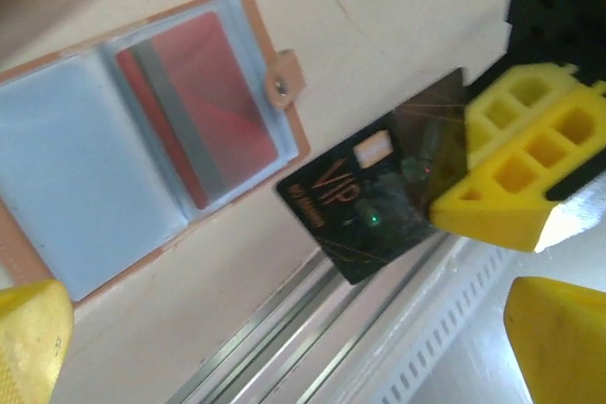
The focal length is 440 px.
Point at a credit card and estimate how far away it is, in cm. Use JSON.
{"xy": [368, 200], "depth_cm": 12.6}
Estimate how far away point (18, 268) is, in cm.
18.2
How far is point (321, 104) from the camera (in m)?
0.267
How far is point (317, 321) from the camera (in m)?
0.278
